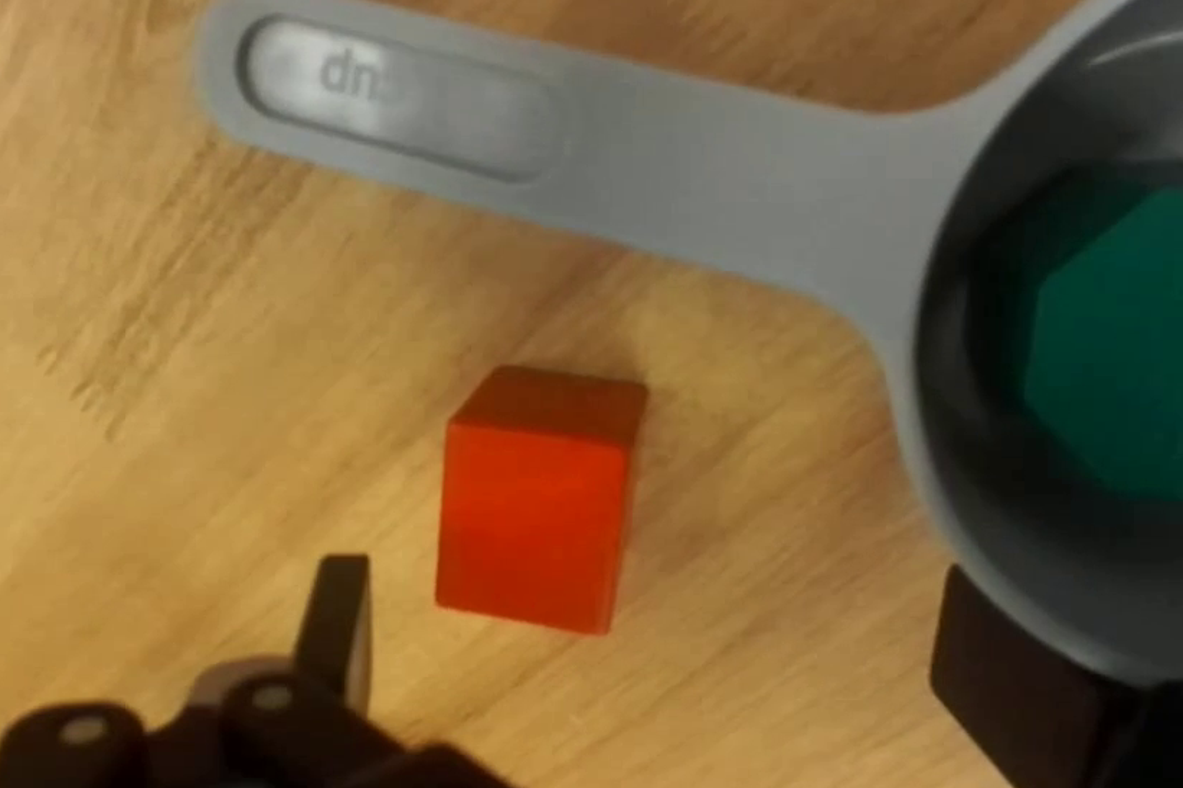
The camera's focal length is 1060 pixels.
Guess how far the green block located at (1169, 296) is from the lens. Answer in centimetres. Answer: 12.6 cm
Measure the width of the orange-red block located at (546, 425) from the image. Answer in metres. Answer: 0.028 m
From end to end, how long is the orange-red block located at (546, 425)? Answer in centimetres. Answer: 4.2 cm
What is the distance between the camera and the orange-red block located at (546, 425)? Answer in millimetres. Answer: 159 mm
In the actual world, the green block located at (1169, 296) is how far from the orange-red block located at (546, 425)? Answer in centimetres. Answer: 8.0 cm
